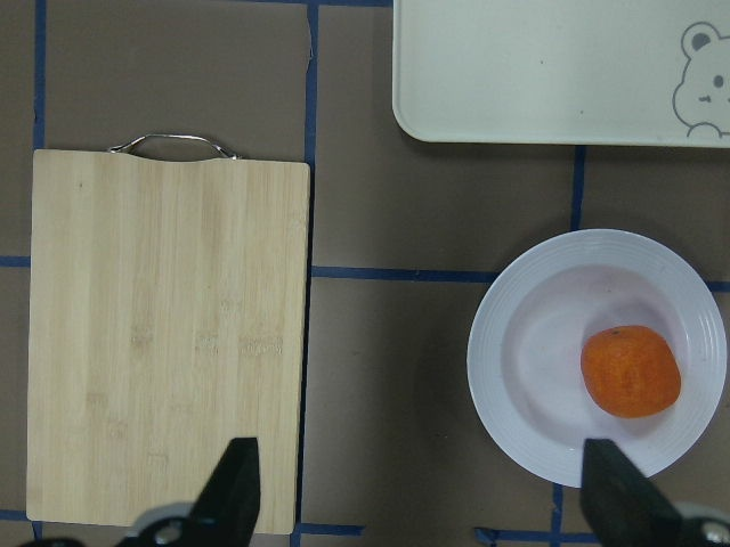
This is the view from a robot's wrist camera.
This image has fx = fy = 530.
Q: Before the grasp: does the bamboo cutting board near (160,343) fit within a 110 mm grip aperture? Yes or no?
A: no
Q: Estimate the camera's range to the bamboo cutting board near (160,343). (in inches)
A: 18.5 in
